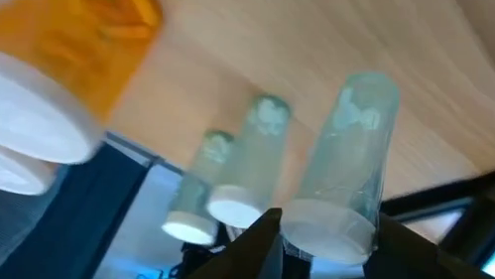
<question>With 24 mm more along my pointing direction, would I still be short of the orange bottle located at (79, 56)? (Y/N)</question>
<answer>N.</answer>
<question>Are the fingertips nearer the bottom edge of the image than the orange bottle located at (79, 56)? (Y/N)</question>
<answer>Y.</answer>
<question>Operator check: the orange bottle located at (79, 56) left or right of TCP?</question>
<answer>left</answer>
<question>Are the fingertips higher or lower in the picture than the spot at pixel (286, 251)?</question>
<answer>Higher.</answer>
